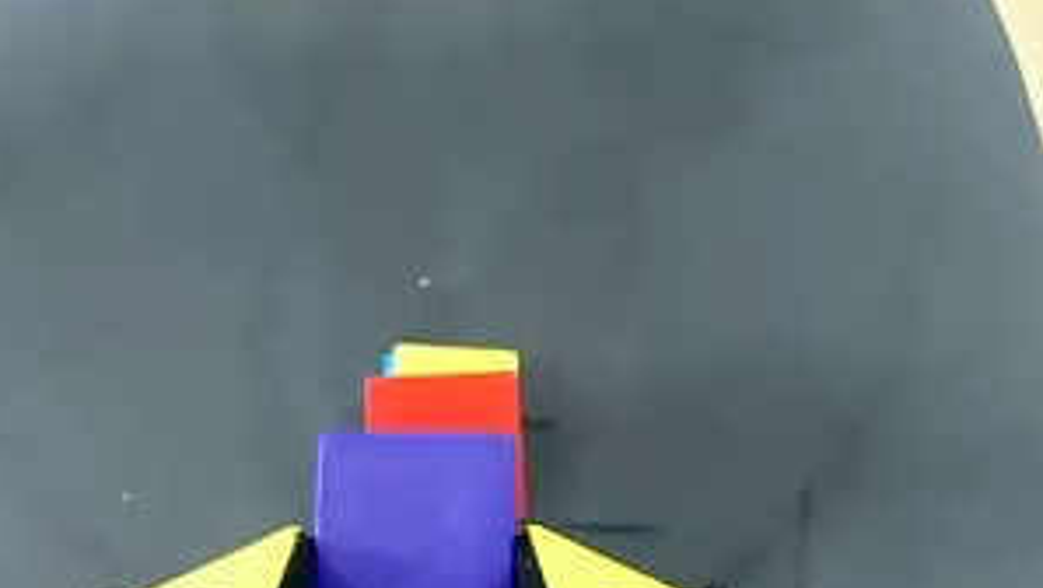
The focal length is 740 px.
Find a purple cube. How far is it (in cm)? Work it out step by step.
Position in the image: (411, 505)
Edges: (316, 530), (516, 530)
Span in the image = 516 − 316 = 200 px
Actual span ≈ 3.0 cm
Distance = focal length × actual span ÷ span in the image = 740 × 3.0 ÷ 200 = 11.1 cm
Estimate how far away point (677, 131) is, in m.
0.305
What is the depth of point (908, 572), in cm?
23.3
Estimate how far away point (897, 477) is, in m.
0.247
